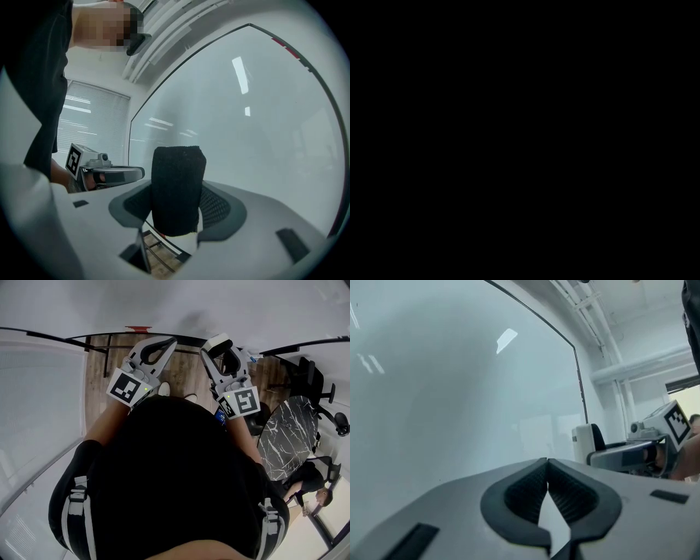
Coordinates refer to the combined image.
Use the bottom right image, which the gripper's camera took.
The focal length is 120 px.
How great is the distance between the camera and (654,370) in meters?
1.10

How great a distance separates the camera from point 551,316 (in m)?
1.09

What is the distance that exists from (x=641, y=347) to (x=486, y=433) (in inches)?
97.96

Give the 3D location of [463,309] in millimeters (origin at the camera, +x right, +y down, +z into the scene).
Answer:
(-160, -248, 194)

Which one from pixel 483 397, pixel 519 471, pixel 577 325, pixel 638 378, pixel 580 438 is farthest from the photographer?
pixel 577 325

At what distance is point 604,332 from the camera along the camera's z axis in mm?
1343

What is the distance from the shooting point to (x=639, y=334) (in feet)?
3.51

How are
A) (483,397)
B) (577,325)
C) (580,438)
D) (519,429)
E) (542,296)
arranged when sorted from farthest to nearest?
1. (577,325)
2. (542,296)
3. (519,429)
4. (483,397)
5. (580,438)

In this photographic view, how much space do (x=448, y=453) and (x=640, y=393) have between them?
240.0cm

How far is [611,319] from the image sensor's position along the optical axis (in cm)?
135.4

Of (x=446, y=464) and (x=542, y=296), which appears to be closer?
(x=446, y=464)

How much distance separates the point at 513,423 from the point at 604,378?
1.88 meters

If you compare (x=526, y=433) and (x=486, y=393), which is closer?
(x=486, y=393)

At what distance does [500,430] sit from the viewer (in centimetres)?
24.5

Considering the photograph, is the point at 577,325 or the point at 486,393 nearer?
the point at 486,393

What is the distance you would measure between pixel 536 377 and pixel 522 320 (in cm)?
21.4

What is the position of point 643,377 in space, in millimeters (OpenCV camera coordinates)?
(2000, -669, 1266)

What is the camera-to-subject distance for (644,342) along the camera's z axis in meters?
1.05

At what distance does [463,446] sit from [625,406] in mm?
2180

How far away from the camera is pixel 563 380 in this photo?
42.5 centimetres

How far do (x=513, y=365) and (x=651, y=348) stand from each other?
2405 millimetres

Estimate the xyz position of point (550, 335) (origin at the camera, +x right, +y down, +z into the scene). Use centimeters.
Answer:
(9.6, -36.2, 40.8)

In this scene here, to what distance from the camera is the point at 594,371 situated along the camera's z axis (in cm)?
182.2
